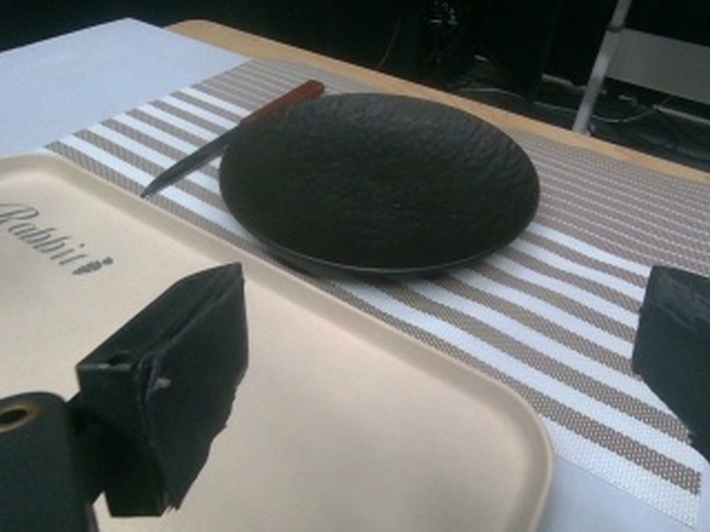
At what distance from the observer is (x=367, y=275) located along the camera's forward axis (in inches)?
10.86

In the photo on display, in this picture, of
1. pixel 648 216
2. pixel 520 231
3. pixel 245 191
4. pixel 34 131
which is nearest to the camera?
pixel 520 231

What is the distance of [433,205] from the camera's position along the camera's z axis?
0.311m

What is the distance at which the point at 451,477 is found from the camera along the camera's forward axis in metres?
0.192

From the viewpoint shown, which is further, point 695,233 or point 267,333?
point 695,233

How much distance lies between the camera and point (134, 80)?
459 millimetres

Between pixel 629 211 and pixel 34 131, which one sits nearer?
pixel 629 211

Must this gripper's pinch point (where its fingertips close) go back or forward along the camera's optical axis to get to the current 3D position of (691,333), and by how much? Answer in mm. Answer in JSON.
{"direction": "back", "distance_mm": 42}

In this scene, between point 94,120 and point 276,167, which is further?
point 94,120

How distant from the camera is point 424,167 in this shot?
13.58 inches

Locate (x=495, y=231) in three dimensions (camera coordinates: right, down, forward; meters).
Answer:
(0.083, -0.020, 0.278)

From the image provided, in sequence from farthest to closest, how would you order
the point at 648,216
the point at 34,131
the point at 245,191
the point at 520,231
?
the point at 34,131
the point at 648,216
the point at 245,191
the point at 520,231

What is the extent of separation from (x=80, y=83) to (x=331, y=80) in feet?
0.742

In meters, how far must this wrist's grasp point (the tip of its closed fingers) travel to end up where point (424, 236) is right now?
0.177

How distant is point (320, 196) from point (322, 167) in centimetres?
3.4

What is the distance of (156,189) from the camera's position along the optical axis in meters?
0.333

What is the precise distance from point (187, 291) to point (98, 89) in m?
0.443

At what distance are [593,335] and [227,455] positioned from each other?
188mm

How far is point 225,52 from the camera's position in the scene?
0.517 metres

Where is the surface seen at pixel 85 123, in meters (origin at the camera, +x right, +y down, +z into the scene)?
(-0.213, -0.114, 0.399)

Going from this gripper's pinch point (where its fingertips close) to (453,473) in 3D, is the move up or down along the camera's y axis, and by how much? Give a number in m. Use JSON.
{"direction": "down", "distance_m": 0.078}

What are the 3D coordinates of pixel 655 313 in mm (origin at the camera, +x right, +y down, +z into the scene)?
(50, 8, 77)

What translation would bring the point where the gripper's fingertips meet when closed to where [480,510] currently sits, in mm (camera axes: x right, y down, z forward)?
(31, 88, 71)

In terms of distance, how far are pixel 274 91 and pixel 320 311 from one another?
27.7 centimetres

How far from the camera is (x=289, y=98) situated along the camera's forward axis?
42.1 cm

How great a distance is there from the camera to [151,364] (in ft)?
0.213

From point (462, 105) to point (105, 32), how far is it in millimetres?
397
